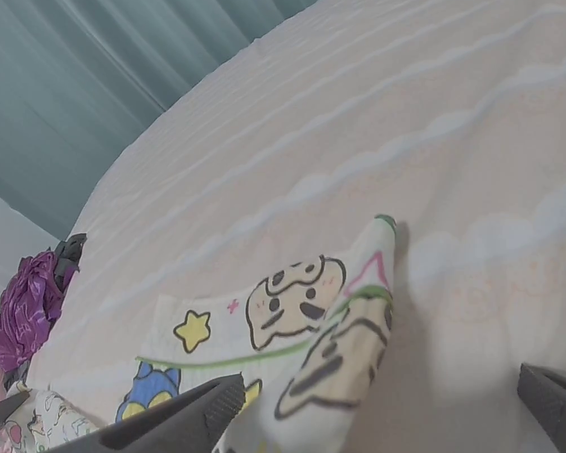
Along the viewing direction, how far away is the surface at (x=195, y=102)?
approx. 29.6 in
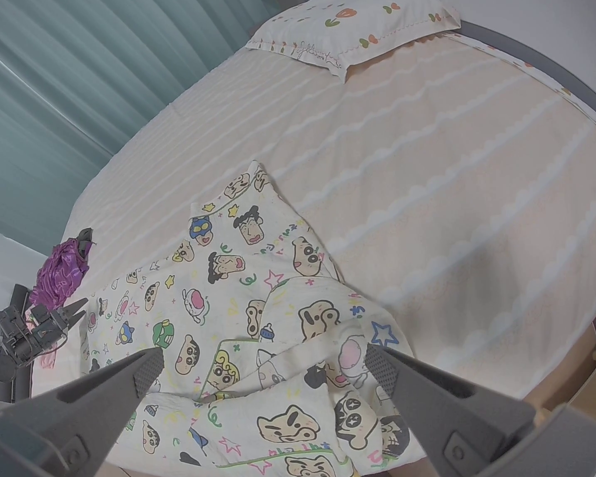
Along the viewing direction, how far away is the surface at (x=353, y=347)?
approx. 7.2 in
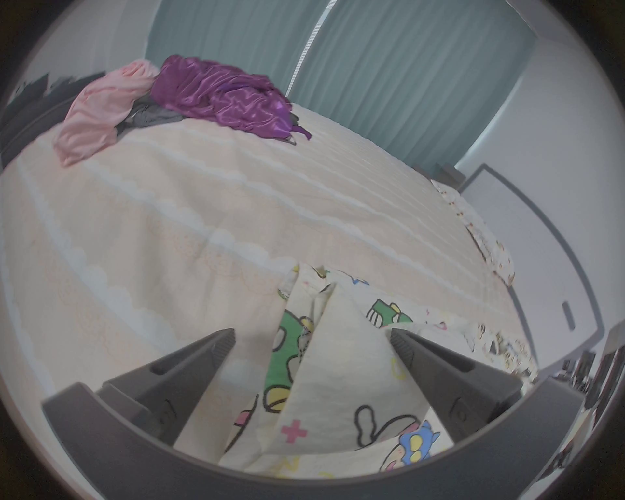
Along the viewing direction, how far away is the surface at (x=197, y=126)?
approx. 8.5 in
